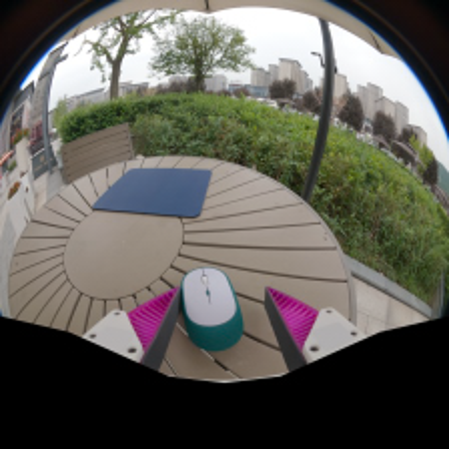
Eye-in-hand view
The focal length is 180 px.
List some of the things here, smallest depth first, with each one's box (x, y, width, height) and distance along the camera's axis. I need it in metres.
- dark blue mouse pad: [92, 168, 118, 50]; 0.369 m
- brown slatted chair: [62, 124, 72, 60]; 0.775 m

